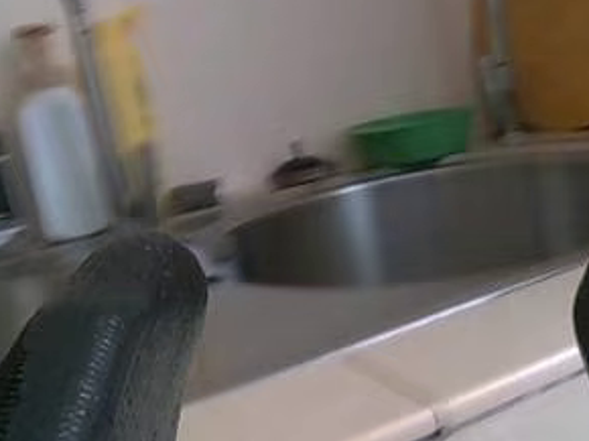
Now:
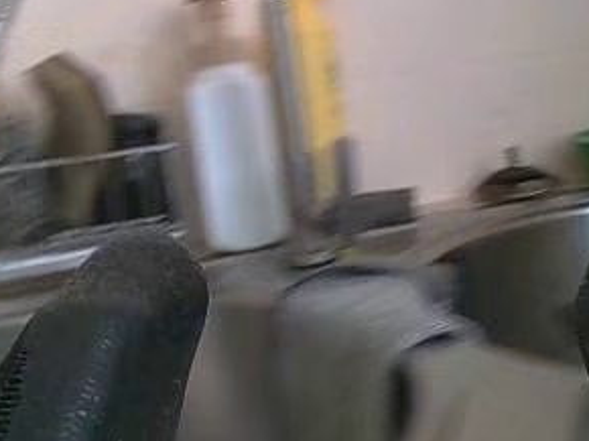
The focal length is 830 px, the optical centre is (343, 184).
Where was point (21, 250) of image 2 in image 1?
out of view
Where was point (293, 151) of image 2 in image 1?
[109, 156]
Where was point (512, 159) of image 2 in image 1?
[297, 151]
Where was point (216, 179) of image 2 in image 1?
[47, 182]
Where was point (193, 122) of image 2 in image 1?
[27, 137]
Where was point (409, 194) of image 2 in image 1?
[214, 184]
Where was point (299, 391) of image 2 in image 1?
hidden
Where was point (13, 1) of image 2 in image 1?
out of view
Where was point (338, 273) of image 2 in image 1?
hidden
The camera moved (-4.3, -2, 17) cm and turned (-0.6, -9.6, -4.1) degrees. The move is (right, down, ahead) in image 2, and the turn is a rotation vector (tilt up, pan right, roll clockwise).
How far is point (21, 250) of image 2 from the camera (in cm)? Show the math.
In image 1: out of view, so can't triangulate
Depth by eye ≈ 54.6 cm
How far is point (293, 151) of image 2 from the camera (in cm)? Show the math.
In image 1: (109, 156)
Lens distortion: small
With the camera's turn undone = (109, 156) rotated by (0.6, 9.6, 4.1) degrees = (256, 137)
Parallax in x = 256 − 293 = -37 px
Pixels from centre = 256 − 343 = -87 px
Depth = (focal length × move right − pixels from centre × move ahead) / parallax = (830 × (-4.3) − (-87) × 17) / (-37) = (-3569 − (-1479)) / (-37) = -2090 / (-37) = 56.5 cm
